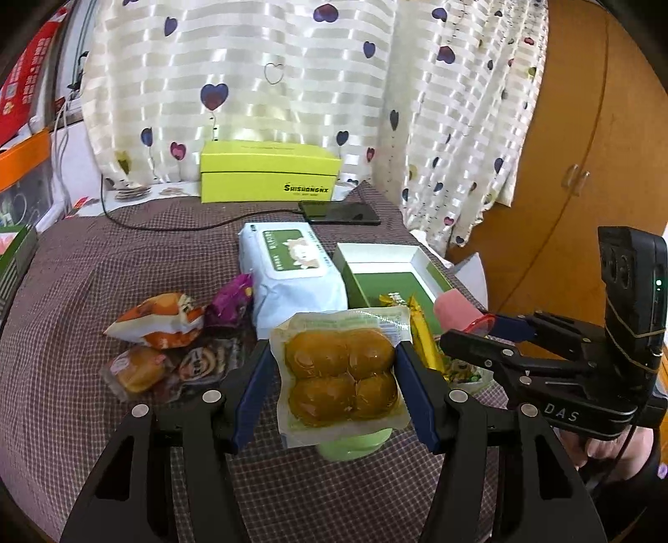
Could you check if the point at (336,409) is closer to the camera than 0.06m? no
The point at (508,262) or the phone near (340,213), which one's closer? the phone near (340,213)
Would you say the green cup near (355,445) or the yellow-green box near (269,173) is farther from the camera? the yellow-green box
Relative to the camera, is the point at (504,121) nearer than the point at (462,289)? no
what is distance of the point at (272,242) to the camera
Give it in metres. ~0.274m
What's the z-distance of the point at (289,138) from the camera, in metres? ~0.558m
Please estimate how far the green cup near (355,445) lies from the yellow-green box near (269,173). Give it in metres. ~0.449m
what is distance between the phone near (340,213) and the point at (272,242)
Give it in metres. ~0.254m
